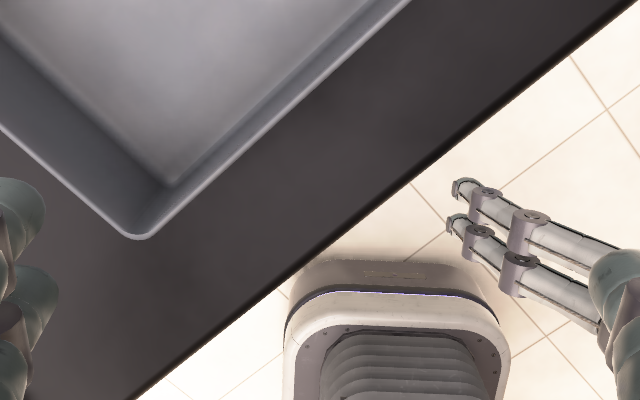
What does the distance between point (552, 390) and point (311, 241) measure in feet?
4.542

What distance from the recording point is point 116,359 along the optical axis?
0.312 metres

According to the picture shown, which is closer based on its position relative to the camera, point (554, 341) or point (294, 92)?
point (294, 92)

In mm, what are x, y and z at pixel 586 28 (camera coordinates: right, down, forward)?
(124, -80, 239)

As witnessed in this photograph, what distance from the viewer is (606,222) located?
1210 mm

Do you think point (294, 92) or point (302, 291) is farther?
point (302, 291)

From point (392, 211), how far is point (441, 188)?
124 mm

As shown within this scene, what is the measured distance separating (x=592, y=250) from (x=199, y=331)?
0.214m

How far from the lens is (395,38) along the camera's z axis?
0.241 m

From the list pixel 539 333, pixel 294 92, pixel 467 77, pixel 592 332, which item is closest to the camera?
pixel 294 92

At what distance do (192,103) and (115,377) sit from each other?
7.20 inches

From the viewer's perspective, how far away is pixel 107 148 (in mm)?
244

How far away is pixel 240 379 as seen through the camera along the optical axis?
1.391 metres

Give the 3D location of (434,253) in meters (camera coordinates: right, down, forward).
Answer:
(0.277, 0.130, 1.242)

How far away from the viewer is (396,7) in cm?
17.9

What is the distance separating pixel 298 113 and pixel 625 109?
1.095m

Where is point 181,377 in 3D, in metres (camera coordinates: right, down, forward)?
(-0.375, 0.480, 1.389)

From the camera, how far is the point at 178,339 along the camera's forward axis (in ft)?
1.006

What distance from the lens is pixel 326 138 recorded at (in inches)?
10.21

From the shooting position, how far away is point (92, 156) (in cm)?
22.9

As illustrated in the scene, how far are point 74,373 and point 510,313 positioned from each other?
1.192 metres

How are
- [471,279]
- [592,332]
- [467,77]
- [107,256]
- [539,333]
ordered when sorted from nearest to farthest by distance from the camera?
[592,332]
[467,77]
[107,256]
[471,279]
[539,333]

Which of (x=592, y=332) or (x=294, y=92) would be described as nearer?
(x=294, y=92)
